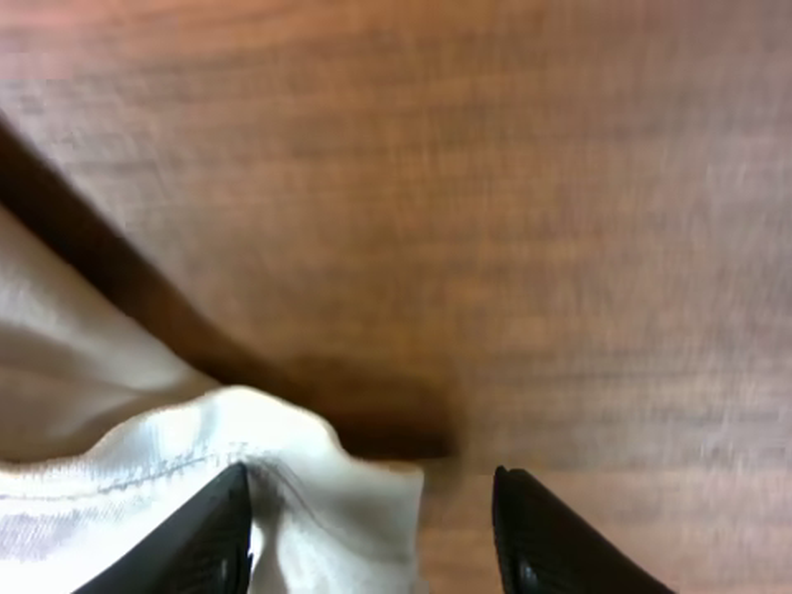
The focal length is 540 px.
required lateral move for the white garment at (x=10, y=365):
Left.
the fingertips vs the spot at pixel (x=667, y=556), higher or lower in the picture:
Higher.
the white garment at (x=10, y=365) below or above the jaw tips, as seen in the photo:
Above.
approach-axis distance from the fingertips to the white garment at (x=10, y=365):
16 mm.
